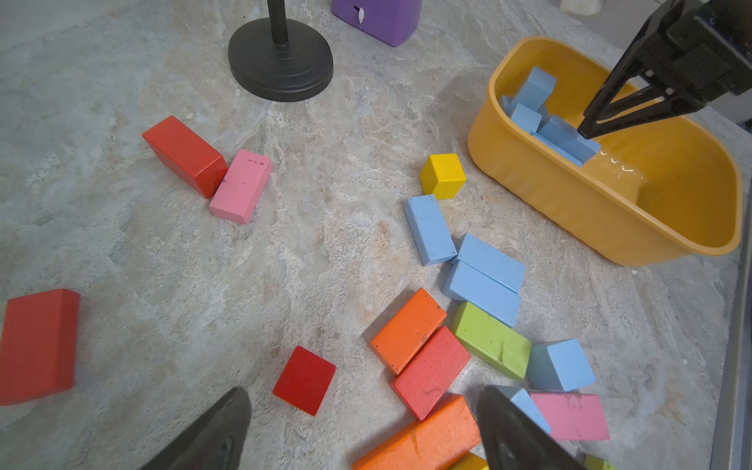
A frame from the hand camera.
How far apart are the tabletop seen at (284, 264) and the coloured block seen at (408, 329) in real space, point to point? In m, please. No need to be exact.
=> Just about 0.11 m.
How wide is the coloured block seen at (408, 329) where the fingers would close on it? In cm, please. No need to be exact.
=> 3 cm or so.
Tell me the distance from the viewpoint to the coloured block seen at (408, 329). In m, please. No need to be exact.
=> 0.19 m.
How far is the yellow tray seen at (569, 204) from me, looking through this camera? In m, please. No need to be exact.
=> It's about 0.24 m away.
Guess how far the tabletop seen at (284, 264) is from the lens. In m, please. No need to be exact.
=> Close to 0.21 m.
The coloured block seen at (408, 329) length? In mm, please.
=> I make the coloured block seen at (408, 329) about 58 mm.
